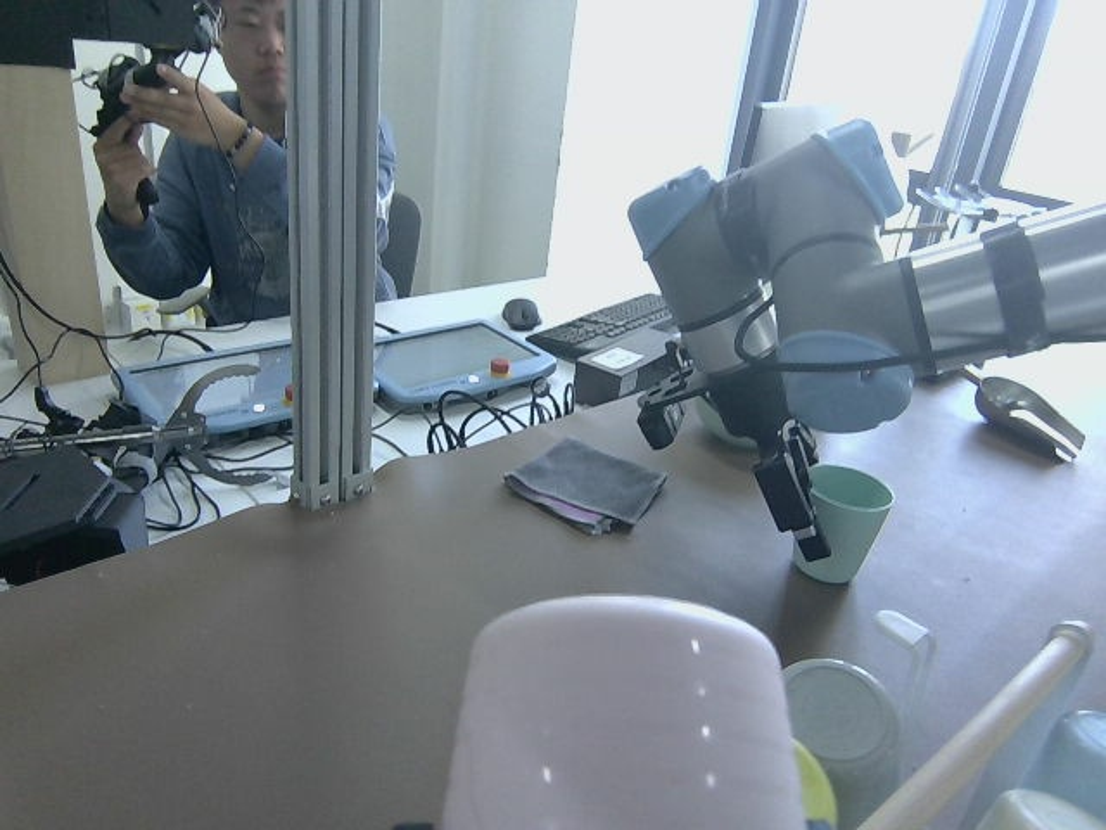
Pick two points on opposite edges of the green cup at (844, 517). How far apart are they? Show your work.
Real size ≈ 10.2 cm
Opposite edges: (832, 581), (854, 469)
Size in the image = √((854 − 832)² + (581 − 469)²) = 114 px
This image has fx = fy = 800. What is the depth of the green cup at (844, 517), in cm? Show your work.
Distance = focal length × real size / size in the image = 800 × 10.2 / 114 = 71.6 cm
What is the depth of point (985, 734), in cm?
33.2
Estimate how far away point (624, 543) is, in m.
0.72
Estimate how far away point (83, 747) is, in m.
0.46
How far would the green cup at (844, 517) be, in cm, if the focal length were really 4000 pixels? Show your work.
Distance = focal length × real size / size in the image = 4000 × 10.2 / 114 = 357.9 cm
